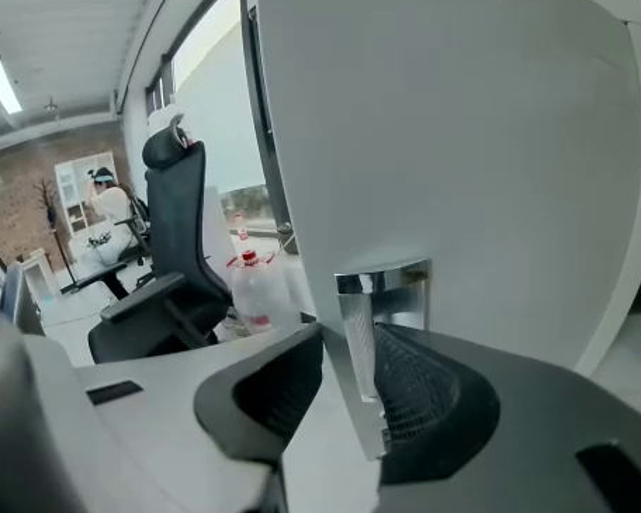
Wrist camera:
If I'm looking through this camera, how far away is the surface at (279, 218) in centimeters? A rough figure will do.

135 centimeters

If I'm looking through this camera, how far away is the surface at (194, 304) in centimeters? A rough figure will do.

74 centimeters

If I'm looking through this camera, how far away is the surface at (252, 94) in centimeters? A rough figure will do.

106 centimeters

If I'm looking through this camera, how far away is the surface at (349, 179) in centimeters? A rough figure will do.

9 centimeters

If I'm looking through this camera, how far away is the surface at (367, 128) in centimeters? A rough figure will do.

8 centimeters

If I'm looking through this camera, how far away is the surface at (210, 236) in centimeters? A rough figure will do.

104 centimeters

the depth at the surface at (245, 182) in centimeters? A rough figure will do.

163 centimeters

